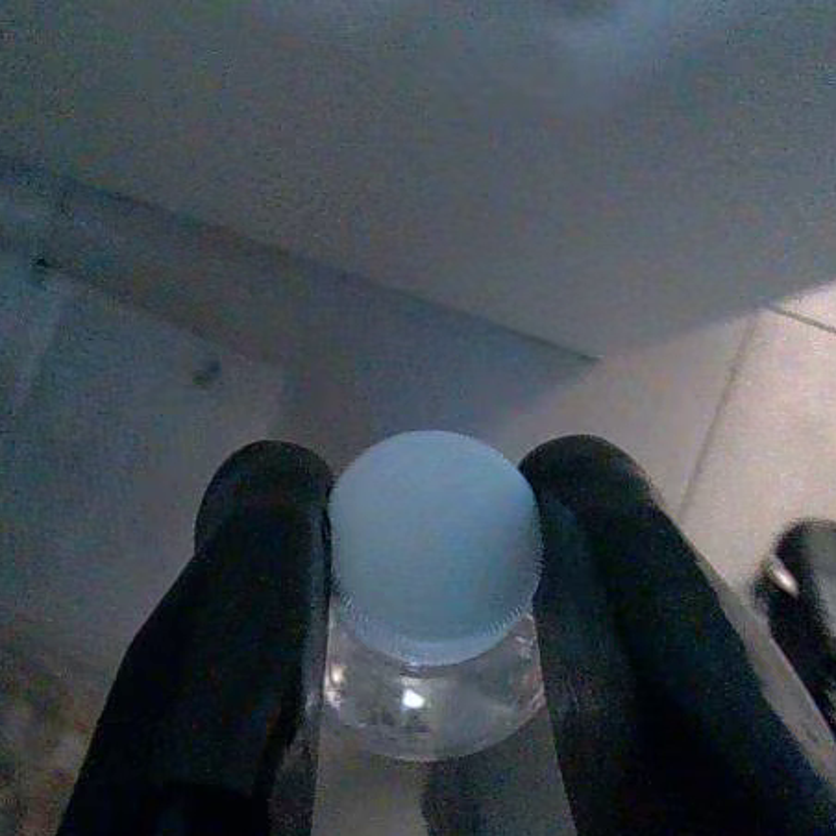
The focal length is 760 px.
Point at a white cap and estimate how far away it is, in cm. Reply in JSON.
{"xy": [433, 516], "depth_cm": 8.8}
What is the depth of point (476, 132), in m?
0.263
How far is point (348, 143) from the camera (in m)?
0.319
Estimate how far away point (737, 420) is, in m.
0.619
